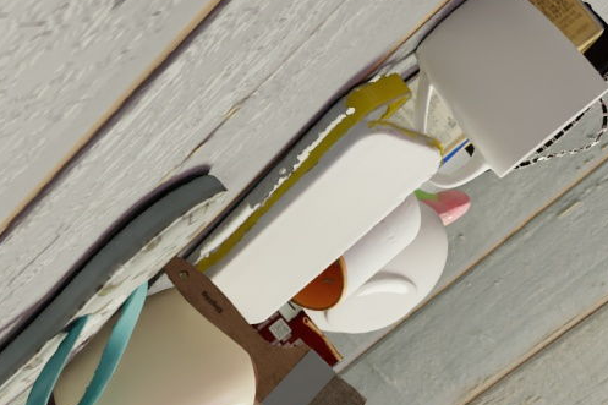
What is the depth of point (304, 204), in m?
0.647
